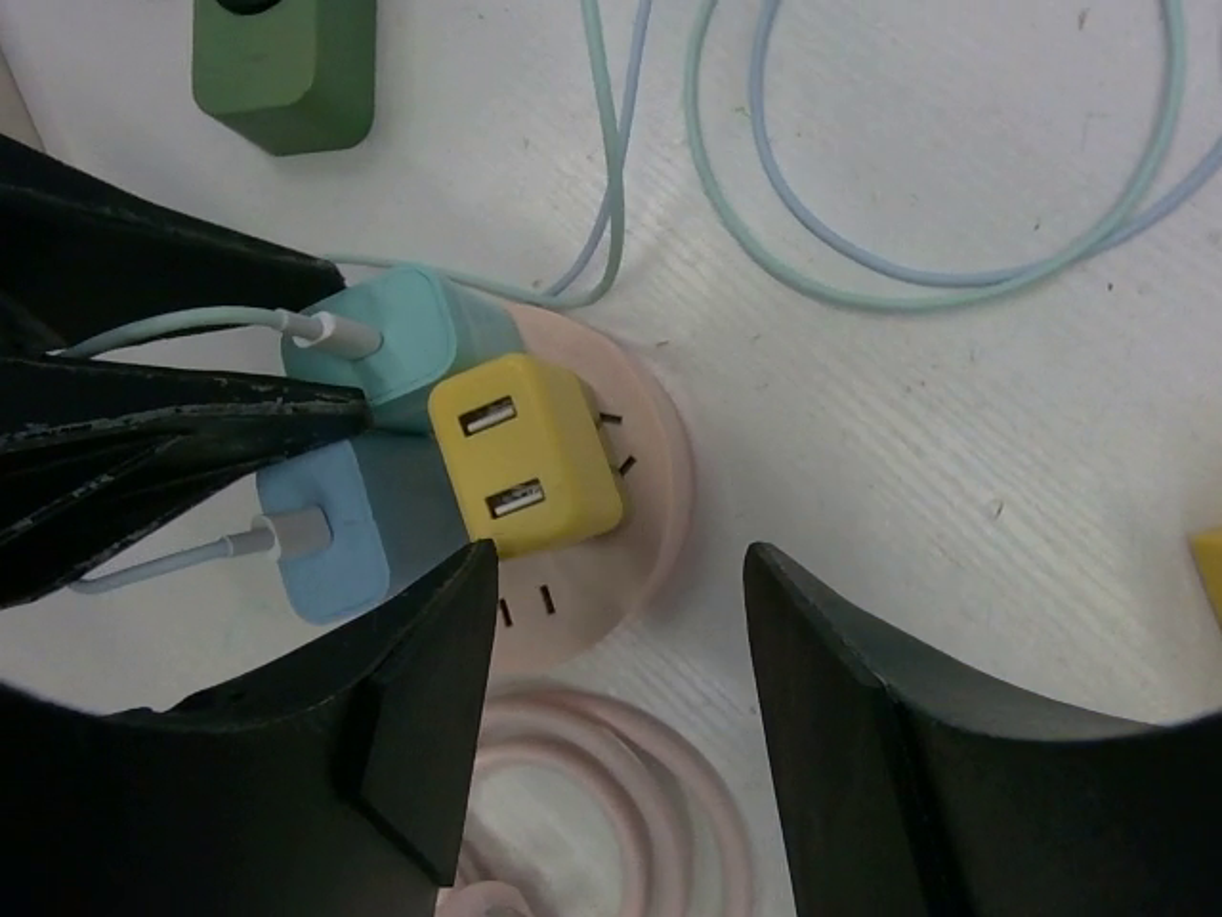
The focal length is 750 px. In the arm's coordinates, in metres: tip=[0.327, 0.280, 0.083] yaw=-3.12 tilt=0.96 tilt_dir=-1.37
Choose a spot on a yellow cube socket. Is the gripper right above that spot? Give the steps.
Yellow cube socket: pixel (516, 421)
Going straight down, the gripper lands at: (662, 552)
Offset right in the picture ≈ -0.019 m
Offset up in the picture ≈ 0.028 m
Picture right, in the arm's axes = (cos(yaw), sin(yaw)) = (cos(-3.12), sin(-3.12)) = (-1.000, -0.022)
Picture up, in the arm's axes = (-sin(yaw), cos(yaw)) = (0.022, -1.000)
Move = offset right × picture right + offset up × picture up = -0.019 × (-1.000, -0.022) + 0.028 × (0.022, -1.000) = (0.020, -0.028) m
Target = tip + move = (0.327, 0.280) + (0.020, -0.028) = (0.347, 0.252) m
Length of the move = √(0.020² + (-0.028)²) = 0.034 m
Lined up (within 0.02 m)? 0.034 ≥ 0.02, so no
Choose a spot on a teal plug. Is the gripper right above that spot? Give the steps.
Teal plug: pixel (440, 329)
Going straight down, the gripper lands at: (662, 552)
Offset right in the picture ≈ -0.038 m
Offset up in the picture ≈ 0.049 m
Picture right, in the arm's axes = (cos(yaw), sin(yaw)) = (cos(-3.12), sin(-3.12)) = (-1.000, -0.022)
Picture up, in the arm's axes = (-sin(yaw), cos(yaw)) = (0.022, -1.000)
Move = offset right × picture right + offset up × picture up = -0.038 × (-1.000, -0.022) + 0.049 × (0.022, -1.000) = (0.039, -0.048) m
Target = tip + move = (0.327, 0.280) + (0.039, -0.048) = (0.366, 0.232) m
Length of the move = √(0.039² + (-0.048)²) = 0.062 m
Lined up (within 0.02 m)? 0.062 ≥ 0.02, so no
